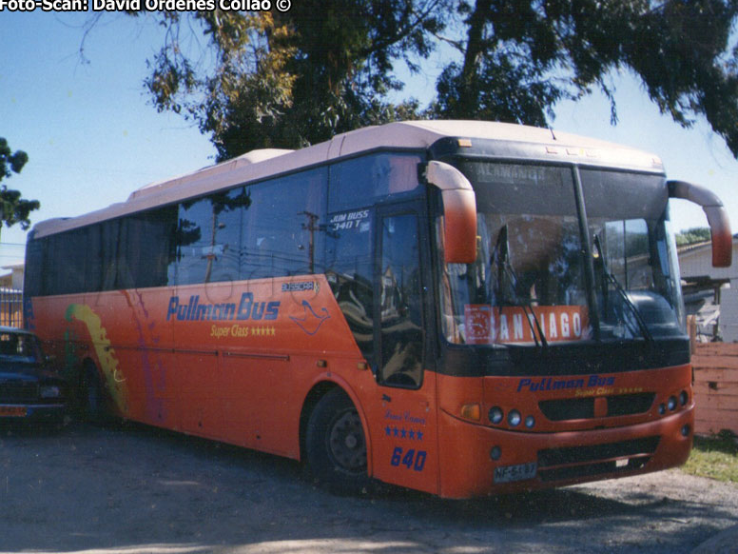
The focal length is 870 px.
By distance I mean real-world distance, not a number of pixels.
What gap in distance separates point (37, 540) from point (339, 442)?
283cm

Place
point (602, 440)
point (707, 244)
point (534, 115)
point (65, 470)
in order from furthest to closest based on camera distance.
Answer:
point (707, 244) → point (534, 115) → point (65, 470) → point (602, 440)

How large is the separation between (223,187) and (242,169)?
0.38m

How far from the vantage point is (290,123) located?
1635 cm

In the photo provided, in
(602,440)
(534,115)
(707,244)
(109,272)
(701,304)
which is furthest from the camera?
(707,244)

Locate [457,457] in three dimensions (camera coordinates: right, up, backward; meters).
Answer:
(0.69, -1.41, -6.77)

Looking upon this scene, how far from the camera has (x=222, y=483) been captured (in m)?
9.12

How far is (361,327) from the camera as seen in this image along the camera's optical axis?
7.86 m

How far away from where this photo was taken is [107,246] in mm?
13408

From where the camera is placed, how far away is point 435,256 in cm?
706

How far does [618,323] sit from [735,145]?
1023 centimetres

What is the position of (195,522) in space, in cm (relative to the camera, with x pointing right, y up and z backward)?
(-145, -205, -727)

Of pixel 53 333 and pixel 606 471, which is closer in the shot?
pixel 606 471

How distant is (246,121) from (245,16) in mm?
5078

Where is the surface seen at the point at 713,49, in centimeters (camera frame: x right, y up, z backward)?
(633, 416, -1591)

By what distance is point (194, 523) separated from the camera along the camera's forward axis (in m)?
7.24

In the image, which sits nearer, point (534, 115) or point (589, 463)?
point (589, 463)

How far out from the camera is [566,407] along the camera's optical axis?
7.13m

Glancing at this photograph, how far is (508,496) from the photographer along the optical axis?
837cm

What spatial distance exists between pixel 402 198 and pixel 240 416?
378 centimetres

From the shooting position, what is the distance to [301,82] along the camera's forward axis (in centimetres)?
1674

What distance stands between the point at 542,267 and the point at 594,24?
1087cm
